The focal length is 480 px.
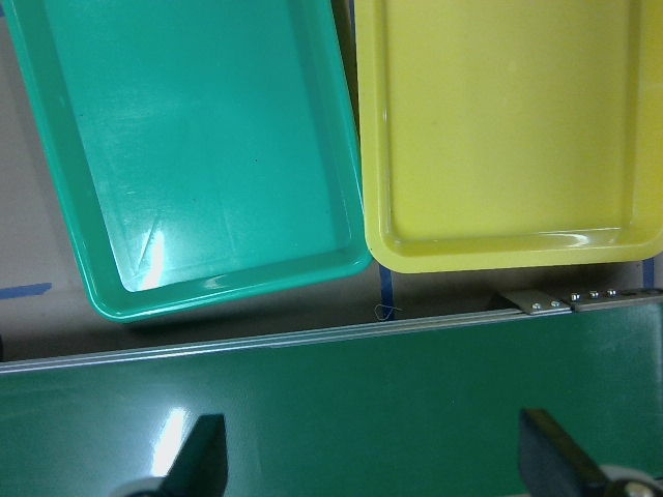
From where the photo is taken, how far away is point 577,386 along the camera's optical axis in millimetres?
374

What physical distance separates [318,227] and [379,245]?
60 millimetres

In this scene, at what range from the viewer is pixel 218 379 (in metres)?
0.373

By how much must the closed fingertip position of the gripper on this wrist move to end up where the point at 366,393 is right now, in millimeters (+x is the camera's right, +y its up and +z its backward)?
(14, -56, -215)

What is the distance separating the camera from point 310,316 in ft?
1.439

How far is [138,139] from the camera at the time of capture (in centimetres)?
40.8

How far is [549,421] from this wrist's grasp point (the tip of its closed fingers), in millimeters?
56

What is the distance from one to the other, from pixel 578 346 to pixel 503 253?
0.090 metres

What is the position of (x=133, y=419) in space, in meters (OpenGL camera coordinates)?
(-0.157, -0.134, -0.377)

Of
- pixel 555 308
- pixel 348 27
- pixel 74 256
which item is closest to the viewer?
pixel 555 308

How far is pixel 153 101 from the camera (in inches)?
15.88

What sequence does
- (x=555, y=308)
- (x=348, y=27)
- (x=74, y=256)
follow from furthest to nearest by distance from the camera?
(x=74, y=256), (x=348, y=27), (x=555, y=308)

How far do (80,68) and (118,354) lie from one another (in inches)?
9.31

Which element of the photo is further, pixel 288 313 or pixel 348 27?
pixel 288 313

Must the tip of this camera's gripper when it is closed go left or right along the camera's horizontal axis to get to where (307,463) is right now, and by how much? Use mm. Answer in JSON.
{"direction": "left", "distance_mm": 33}

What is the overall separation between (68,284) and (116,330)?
59 millimetres

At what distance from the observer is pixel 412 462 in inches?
15.11

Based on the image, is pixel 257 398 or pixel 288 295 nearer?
pixel 257 398

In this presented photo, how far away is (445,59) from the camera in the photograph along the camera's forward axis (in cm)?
39.9

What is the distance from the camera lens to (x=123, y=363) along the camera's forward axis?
372 millimetres

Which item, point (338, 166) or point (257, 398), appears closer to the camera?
point (257, 398)

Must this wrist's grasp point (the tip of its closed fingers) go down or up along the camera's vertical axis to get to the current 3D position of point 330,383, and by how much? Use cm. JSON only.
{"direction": "down", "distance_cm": 4.7}

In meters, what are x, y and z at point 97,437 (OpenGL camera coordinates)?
(-0.186, -0.149, -0.379)

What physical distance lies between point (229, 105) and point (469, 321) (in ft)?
0.862

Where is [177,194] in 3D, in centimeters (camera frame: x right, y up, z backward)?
(-13.5, 4.7, -41.7)

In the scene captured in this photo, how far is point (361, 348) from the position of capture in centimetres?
37.0

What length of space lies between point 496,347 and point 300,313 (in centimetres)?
17.0
